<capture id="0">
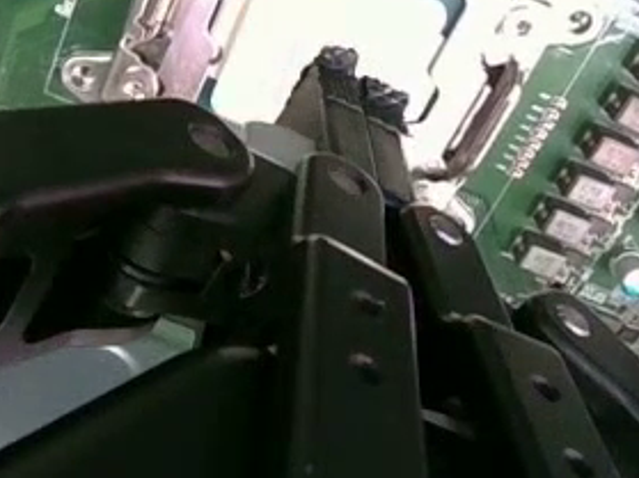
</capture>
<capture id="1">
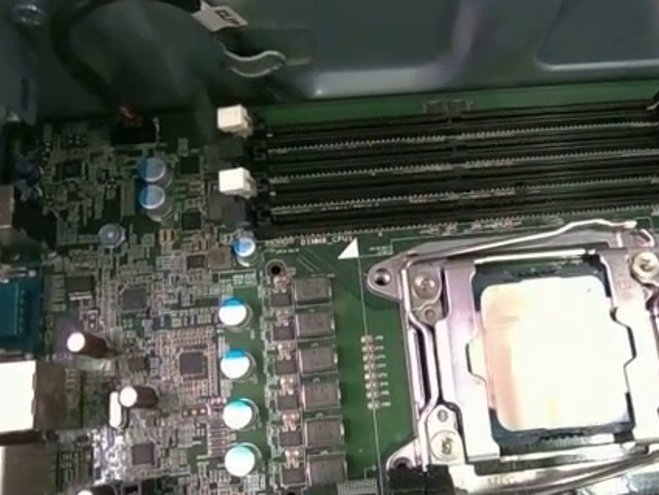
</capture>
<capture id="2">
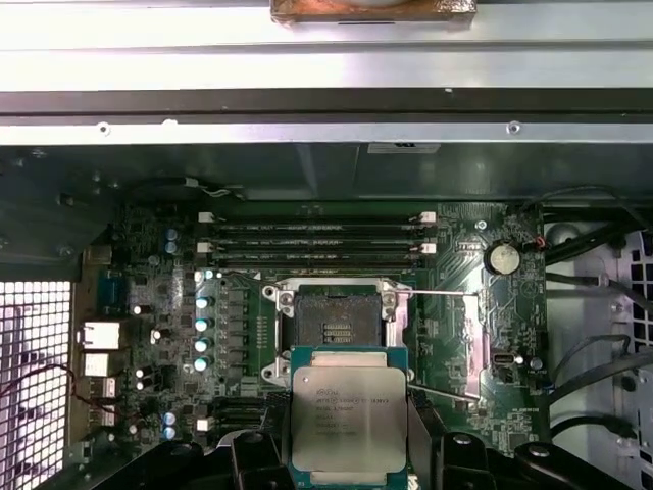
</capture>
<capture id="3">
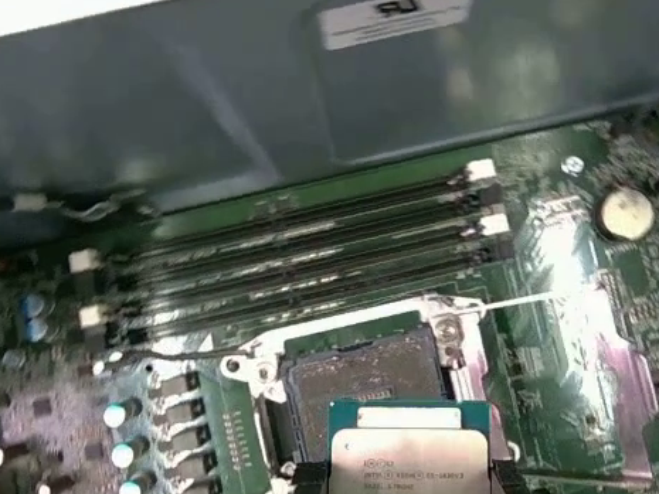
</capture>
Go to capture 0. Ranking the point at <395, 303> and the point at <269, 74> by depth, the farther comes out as the point at <269, 74>.
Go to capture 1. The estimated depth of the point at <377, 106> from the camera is 206 millimeters.
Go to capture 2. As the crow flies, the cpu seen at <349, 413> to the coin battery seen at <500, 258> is 173 millimeters.
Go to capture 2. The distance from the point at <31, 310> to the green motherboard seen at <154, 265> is 81 millimeters.
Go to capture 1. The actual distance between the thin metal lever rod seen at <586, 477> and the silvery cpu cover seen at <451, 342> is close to 55 millimeters.
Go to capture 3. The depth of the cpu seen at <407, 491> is 147 millimeters.
